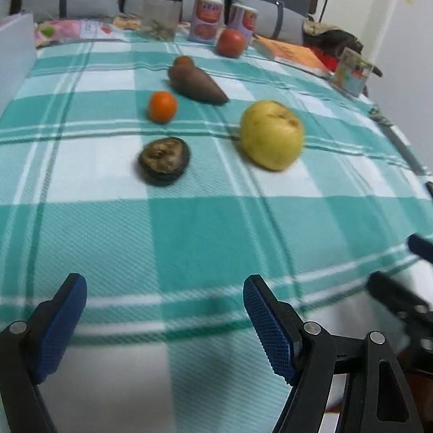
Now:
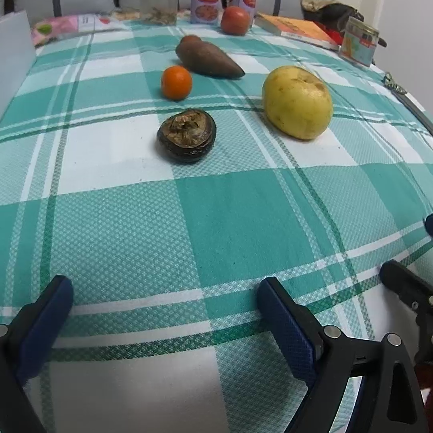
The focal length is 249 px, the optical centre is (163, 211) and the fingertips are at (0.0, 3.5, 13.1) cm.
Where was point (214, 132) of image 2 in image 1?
[188, 159]
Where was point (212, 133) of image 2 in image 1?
[186, 160]
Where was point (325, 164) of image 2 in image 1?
[289, 195]
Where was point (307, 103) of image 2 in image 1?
[279, 137]
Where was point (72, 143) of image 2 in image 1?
[63, 155]
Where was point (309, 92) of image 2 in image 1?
[283, 128]
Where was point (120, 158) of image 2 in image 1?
[103, 174]
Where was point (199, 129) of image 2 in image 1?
[174, 156]
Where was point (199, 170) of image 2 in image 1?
[170, 192]
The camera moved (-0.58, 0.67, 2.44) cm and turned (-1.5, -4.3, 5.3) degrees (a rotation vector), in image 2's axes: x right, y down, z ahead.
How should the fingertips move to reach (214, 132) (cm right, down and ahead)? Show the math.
Match in image 1: (188, 159)
Lens distortion: too large to triangulate
Depth by eye: about 15.7 cm
Right of the camera: about 3.4 cm
Down from the camera: about -5.3 cm
From the fingertips = (right, down, depth) - fingertips = (3.4, -5.3, 15.7) - (0.0, 3.5, 13.1) = (3.4, -8.8, 2.6) cm
Would closing now pinch that exact spot? no
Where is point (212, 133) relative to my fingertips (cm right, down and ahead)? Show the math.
Match in image 1: (186, 160)
Lens distortion: too large to triangulate
Depth by eye: about 15.5 cm
Right of the camera: about 3.2 cm
Down from the camera: about -5.1 cm
From the fingertips = (right, down, depth) - fingertips = (3.2, -5.1, 15.5) - (0.0, 3.5, 13.1) = (3.2, -8.6, 2.4) cm
Would closing now pinch that exact spot? no
